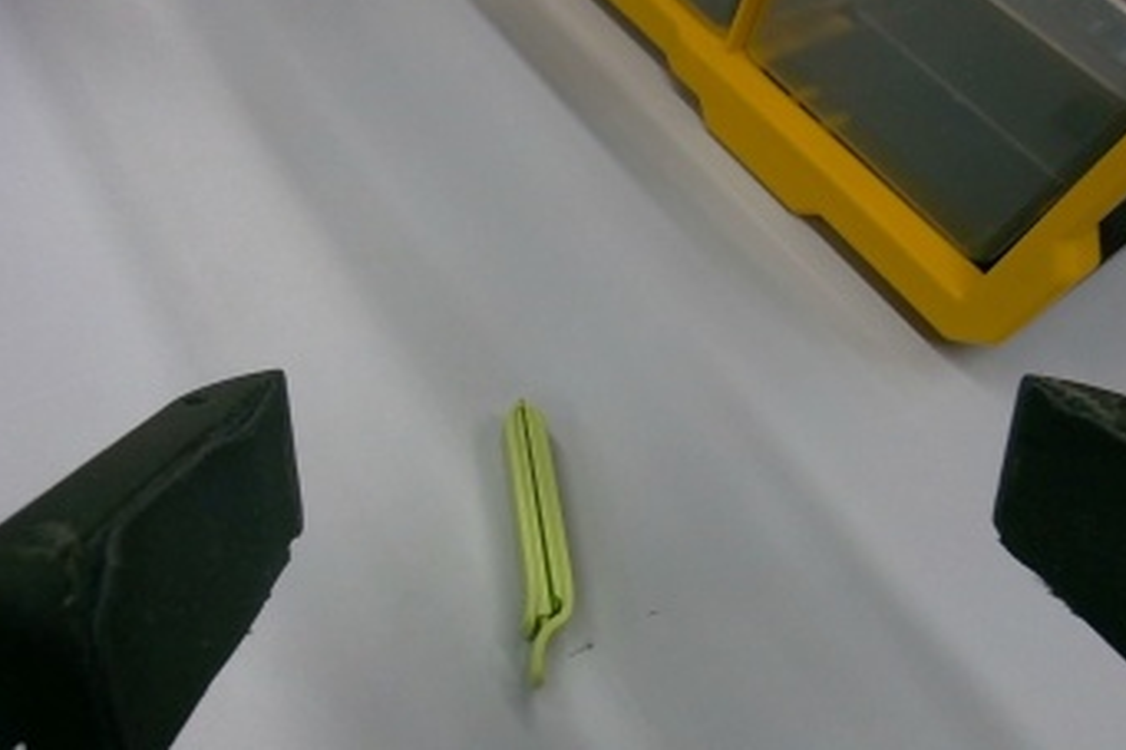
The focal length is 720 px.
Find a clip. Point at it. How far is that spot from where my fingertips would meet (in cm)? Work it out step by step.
Where the fingertips would meet: pixel (640, 394), depth ≈ 11.2 cm
Clip: pixel (539, 530), depth ≈ 16.7 cm
Ahead = object depth − fingertip depth = 16.7 − 11.2 = 5.5 cm
Right of the fingertips ≈ -1.9 cm
Down from the fingertips ≈ 3.5 cm
Straight-line distance = √(ahead² + right² + down²) = √(5.5² + (-1.9)² + 3.5²) = 6.8 cm
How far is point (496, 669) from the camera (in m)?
0.161
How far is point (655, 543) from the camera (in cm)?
18.3
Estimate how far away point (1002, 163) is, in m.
0.203
